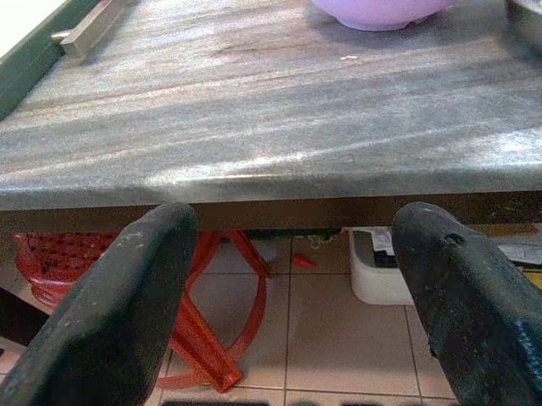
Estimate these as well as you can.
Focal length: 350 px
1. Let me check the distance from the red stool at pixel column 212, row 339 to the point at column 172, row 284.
621 millimetres
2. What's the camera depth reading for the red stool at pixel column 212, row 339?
647 millimetres
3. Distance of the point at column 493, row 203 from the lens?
161 millimetres
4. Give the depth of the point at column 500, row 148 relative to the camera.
150 millimetres
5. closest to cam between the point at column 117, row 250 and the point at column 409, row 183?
the point at column 117, row 250
